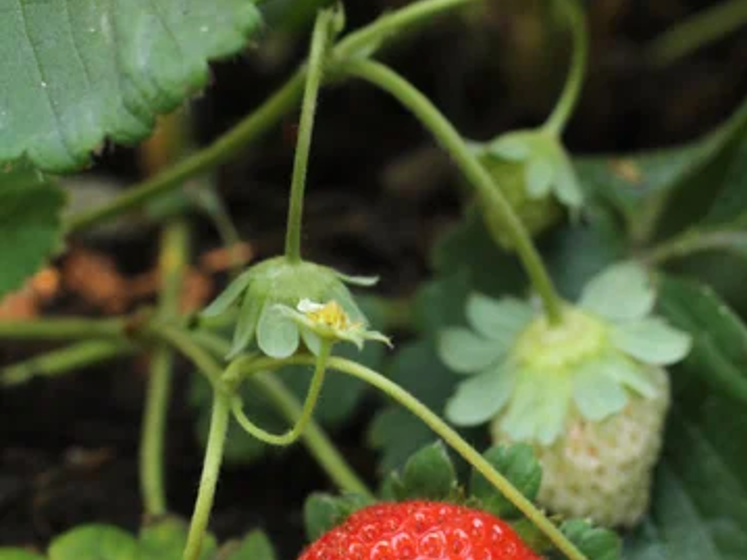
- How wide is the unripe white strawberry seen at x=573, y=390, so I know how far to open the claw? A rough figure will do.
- Probably around 2 centimetres.
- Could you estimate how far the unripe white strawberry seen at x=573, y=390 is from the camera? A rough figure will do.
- Looks like 25 centimetres.
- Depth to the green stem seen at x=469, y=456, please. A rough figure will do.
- The depth is 22 centimetres.
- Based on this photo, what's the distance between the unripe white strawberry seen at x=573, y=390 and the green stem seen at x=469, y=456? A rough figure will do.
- Looks like 3 centimetres.
